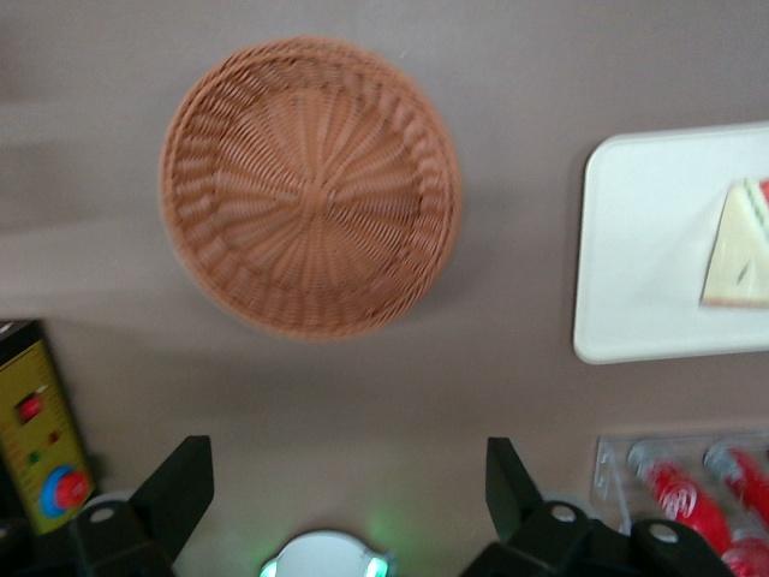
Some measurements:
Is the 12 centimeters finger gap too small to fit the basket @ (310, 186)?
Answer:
Yes
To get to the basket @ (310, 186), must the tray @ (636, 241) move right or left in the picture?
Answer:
left
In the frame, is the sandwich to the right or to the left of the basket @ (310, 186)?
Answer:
right
